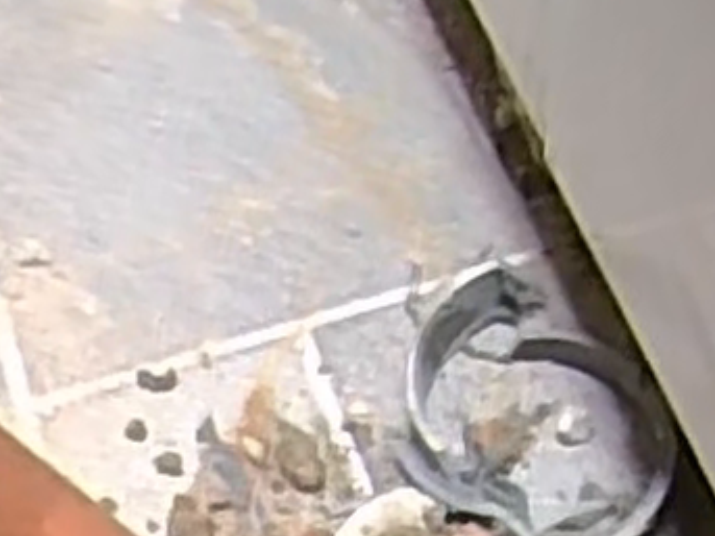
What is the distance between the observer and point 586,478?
533 mm

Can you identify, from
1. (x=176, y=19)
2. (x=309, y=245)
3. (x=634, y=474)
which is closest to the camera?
(x=634, y=474)

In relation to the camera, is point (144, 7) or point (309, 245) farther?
point (144, 7)

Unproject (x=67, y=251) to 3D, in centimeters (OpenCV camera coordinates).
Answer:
(-10.7, -0.6, 59.9)

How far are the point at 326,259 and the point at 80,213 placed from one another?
0.095 m

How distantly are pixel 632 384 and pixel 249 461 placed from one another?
5.20 inches

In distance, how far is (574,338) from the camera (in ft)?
1.808

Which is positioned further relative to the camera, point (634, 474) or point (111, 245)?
point (111, 245)

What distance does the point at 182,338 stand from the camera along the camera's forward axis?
57.3cm

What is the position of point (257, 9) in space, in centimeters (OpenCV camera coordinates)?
(-4.2, -10.8, 67.1)

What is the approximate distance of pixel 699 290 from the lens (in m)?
0.578

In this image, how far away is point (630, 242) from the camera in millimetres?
583

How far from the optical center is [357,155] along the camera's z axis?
61.8 cm

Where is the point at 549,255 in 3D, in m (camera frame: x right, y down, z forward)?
(0.071, -0.005, 0.591)

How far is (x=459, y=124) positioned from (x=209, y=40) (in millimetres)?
111

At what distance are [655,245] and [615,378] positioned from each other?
62mm

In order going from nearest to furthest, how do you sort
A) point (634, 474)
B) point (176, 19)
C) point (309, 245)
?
point (634, 474), point (309, 245), point (176, 19)

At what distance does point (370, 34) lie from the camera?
66.1 centimetres

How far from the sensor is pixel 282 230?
1.966 ft

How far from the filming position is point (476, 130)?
631mm

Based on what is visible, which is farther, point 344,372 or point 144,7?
point 144,7

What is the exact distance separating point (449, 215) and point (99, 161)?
137mm
